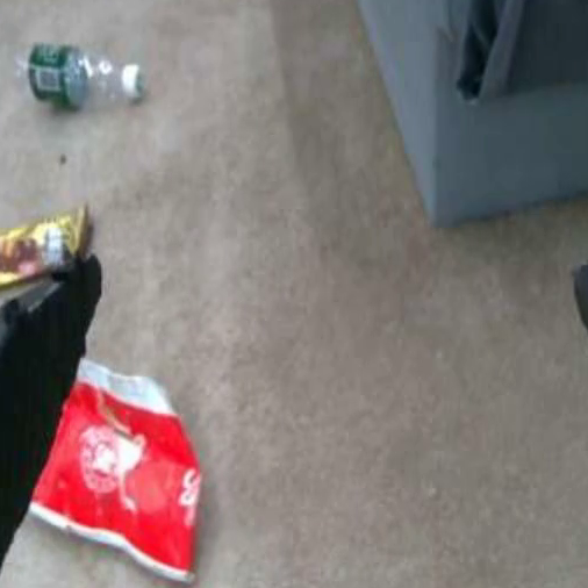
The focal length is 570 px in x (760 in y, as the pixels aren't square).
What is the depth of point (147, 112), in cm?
76.1
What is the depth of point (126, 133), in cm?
74.2
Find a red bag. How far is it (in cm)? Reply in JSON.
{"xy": [120, 479], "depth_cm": 42.7}
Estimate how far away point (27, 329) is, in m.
0.09
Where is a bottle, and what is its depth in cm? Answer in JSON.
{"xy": [62, 74], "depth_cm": 75.2}
